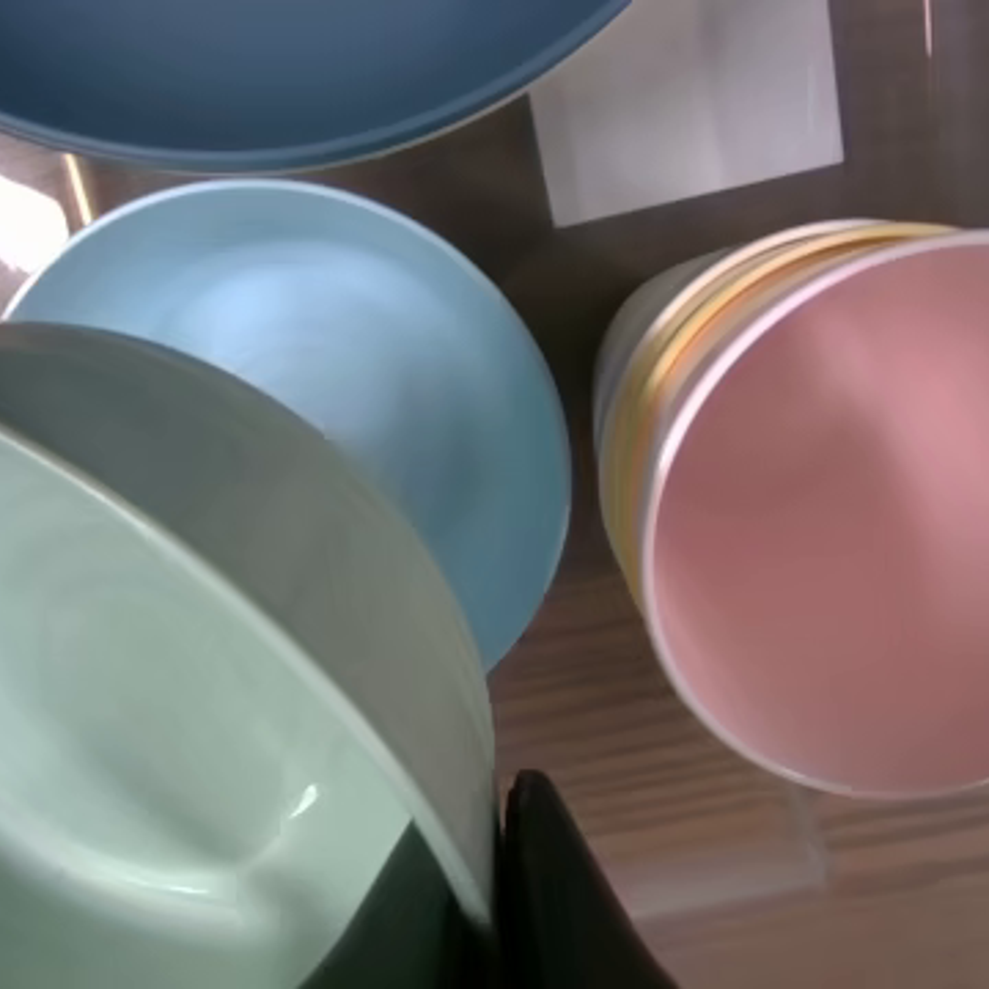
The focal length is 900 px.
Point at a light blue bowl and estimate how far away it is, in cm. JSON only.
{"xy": [276, 276], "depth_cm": 21.9}
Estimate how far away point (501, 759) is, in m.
0.267
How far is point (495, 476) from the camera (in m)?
0.231
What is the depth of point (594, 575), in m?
0.250
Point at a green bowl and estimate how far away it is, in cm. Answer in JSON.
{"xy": [56, 701], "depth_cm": 12.1}
